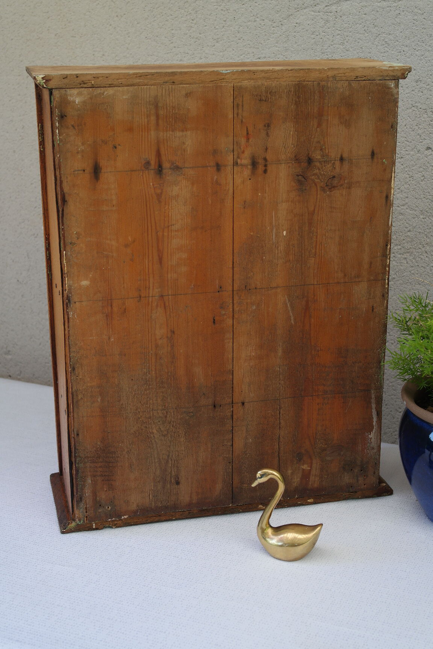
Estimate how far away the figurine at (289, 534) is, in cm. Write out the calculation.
Endpoints: (251, 484), (308, 552)
Real size ≈ 10.8 cm
Size in the image = sqrt((308 - 251)^2 + (552 - 484)^2) = 89 px
Focal length ≈ 1050 px
Depth = focal length * real size / size in the image = 1050 * 10.8 / 89 = 127.4 cm
